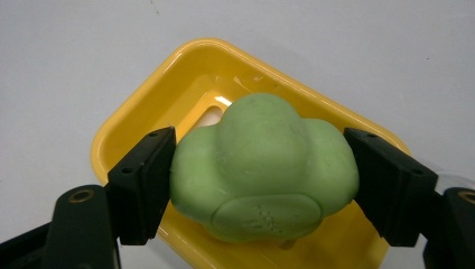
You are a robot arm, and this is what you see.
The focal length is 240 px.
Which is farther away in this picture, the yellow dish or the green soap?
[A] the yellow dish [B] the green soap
A

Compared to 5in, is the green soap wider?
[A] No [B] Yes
A

